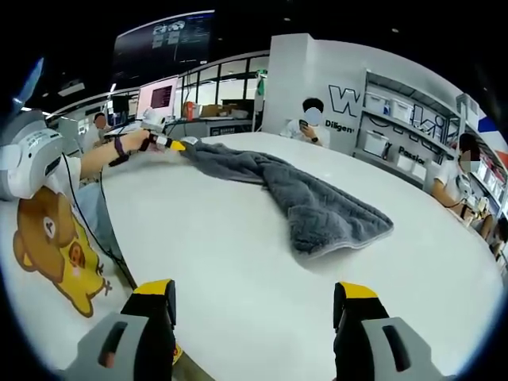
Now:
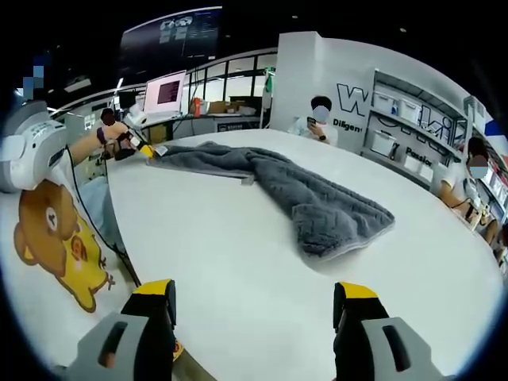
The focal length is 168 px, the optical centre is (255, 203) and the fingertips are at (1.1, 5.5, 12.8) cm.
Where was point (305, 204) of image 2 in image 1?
[300, 205]
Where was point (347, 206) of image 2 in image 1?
[345, 210]
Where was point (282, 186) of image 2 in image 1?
[282, 189]
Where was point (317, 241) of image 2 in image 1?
[306, 239]
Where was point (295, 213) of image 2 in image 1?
[290, 214]
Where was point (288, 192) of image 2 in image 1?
[286, 194]
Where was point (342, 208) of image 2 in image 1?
[339, 211]
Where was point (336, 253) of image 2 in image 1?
[325, 250]
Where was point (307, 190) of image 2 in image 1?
[307, 192]
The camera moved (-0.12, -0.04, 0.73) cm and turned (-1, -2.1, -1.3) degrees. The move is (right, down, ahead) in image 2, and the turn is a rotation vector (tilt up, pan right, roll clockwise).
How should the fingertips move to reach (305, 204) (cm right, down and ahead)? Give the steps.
In image 1: (300, 205)
Lens distortion: small
Corrected for the turn = (300, 205) rotated by (1, 2.1, 1.3) degrees = (307, 203)
Parallax in x = 307 - 305 = 2 px, too small to triangulate
Depth ≈ 26.1 cm
Right of the camera ≈ 8.0 cm
Down from the camera ≈ 0.1 cm
Offset = (right, down, depth) - fingertips = (8.0, 0.1, 26.1) - (1.1, 5.5, 12.8) = (6.9, -5.4, 13.3) cm
Is that point where the fingertips would close? no
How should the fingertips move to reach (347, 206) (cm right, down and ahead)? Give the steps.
In image 1: (345, 210)
Lens distortion: too large to triangulate
Depth ≈ 30.9 cm
Right of the camera ≈ 18.9 cm
Down from the camera ≈ 0.7 cm
Offset = (right, down, depth) - fingertips = (18.9, 0.7, 30.9) - (1.1, 5.5, 12.8) = (17.8, -4.8, 18.1) cm
Is that point where the fingertips would close? no
